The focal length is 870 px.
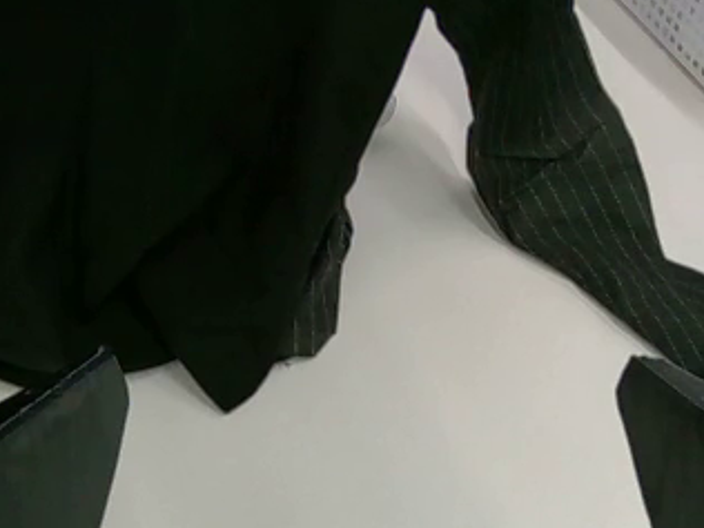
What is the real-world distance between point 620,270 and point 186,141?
31.6cm

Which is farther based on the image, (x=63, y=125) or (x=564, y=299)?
(x=564, y=299)

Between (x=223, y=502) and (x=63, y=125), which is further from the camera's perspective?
(x=223, y=502)

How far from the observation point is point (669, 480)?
128 mm

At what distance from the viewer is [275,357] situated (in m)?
0.501

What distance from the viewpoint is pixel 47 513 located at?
11.7 cm

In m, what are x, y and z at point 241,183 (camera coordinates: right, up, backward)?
(-0.053, 0.038, -0.420)

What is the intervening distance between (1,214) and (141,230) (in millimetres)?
62

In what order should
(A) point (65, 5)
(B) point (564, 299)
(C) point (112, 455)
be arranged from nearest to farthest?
(C) point (112, 455) < (A) point (65, 5) < (B) point (564, 299)

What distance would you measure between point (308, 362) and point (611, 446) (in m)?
0.189

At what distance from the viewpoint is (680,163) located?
0.668 metres

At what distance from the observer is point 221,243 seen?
0.440 m

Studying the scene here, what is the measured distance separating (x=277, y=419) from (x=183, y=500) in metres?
0.068

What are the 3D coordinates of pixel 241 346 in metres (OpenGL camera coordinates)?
(-0.060, -0.045, -0.478)

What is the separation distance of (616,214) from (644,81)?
0.201 meters

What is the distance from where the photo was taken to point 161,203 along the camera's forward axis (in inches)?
16.11

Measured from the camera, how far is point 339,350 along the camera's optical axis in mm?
530

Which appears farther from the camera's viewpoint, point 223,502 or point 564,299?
point 564,299

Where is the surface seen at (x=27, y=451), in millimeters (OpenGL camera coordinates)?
(-41, -24, -111)

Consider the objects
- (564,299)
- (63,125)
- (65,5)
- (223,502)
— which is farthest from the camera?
(564,299)

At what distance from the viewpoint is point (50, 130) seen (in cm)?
37.9

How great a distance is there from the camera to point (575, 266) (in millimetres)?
579

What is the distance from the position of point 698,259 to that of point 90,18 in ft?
1.487
